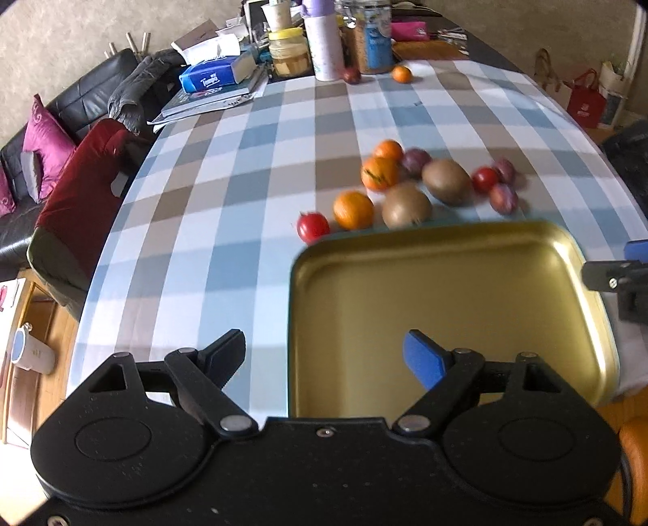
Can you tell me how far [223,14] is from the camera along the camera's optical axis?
1.143 meters

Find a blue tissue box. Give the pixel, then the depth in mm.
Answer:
(211, 77), 562 mm

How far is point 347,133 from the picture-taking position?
1.416ft

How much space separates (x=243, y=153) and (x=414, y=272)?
0.325 metres

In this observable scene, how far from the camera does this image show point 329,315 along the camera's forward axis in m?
0.282

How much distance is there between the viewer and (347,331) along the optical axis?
0.271 m

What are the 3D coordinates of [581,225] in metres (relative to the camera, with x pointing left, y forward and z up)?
(-0.333, 0.287, 0.051)

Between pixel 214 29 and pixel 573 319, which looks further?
pixel 214 29

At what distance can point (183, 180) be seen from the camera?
0.439m

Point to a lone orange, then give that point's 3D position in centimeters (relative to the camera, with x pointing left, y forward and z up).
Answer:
[402,74], at (-14.6, 48.8, 36.7)

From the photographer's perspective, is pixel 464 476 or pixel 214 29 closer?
pixel 464 476

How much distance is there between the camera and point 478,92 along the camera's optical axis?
1.537ft

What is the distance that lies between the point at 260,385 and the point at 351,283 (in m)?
0.132

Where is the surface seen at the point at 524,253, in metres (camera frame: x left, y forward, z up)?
(-0.218, 0.281, 0.012)

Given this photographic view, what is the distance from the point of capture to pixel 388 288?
287mm

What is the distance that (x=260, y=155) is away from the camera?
434mm

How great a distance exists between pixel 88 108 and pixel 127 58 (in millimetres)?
400

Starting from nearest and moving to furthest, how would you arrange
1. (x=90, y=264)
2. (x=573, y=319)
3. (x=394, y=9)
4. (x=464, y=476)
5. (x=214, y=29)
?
(x=464, y=476), (x=573, y=319), (x=90, y=264), (x=394, y=9), (x=214, y=29)

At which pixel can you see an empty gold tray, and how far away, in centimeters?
(446, 308), 26.8 centimeters

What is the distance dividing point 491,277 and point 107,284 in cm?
49.0
